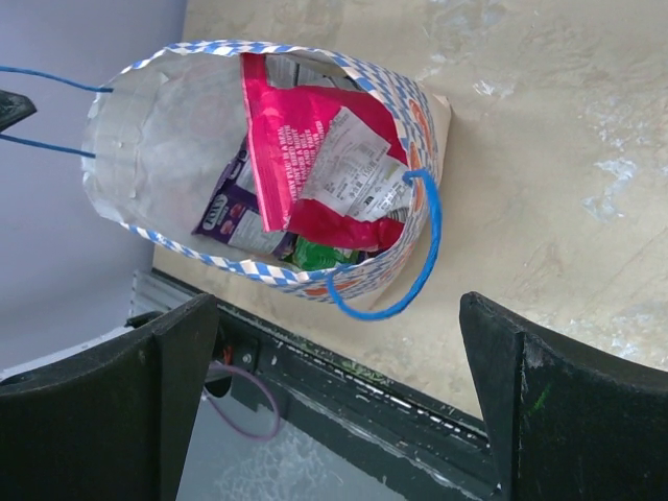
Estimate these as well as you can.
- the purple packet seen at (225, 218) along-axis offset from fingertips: 23.7 cm
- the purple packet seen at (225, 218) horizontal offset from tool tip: Left: 12.7 cm
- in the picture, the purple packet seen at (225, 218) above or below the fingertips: Above
